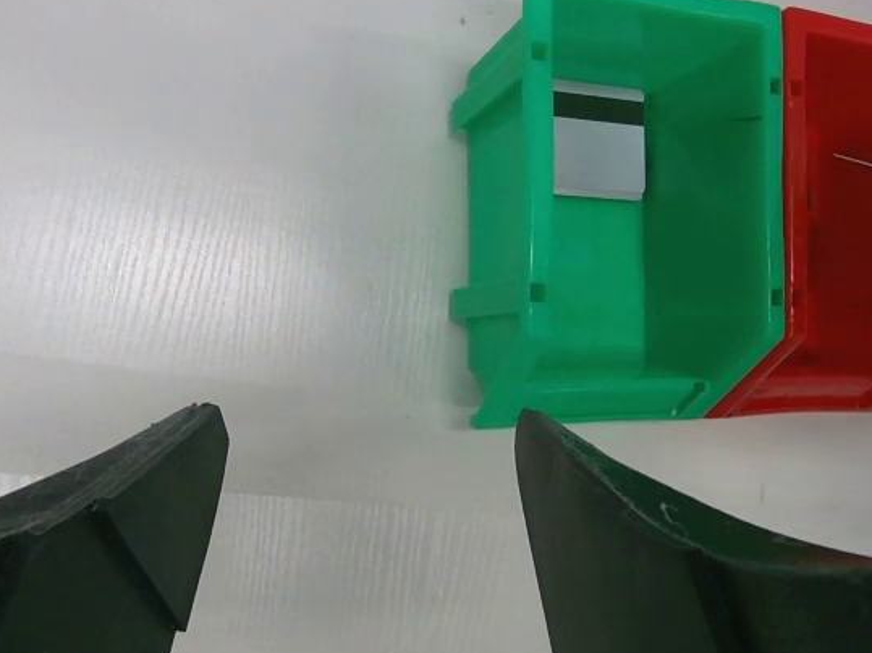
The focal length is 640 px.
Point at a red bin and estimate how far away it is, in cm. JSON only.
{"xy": [835, 361], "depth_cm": 34.3}
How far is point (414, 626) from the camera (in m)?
0.30
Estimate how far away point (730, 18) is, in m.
0.26
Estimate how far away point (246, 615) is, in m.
0.28
